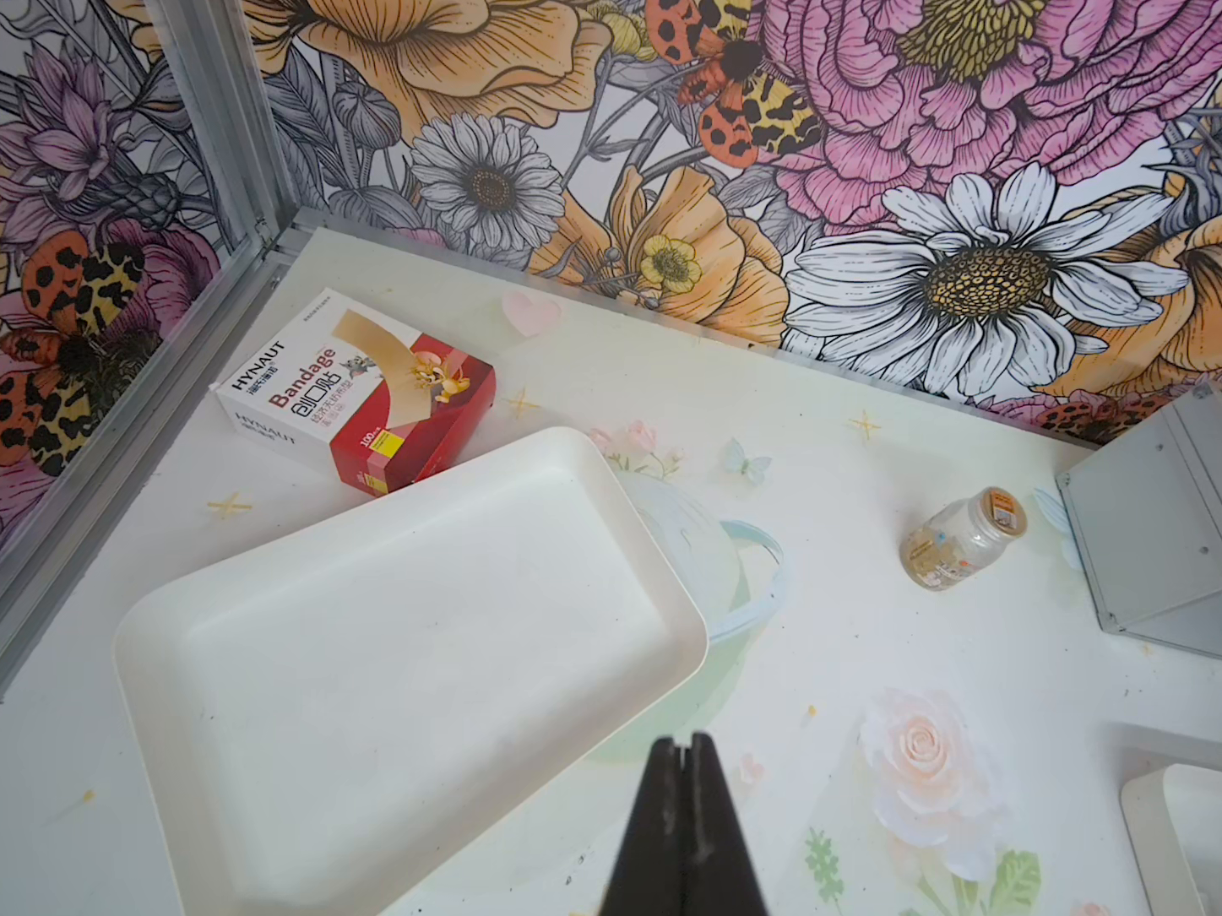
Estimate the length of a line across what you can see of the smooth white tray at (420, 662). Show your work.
Real size ≈ 18.8 cm
Opposite edges: (338, 515), (471, 841)
Apparent size = √((471 − 338)² + (841 − 515)²) = 352 px
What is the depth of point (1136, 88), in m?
0.391
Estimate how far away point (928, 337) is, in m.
0.584
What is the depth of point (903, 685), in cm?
43.4
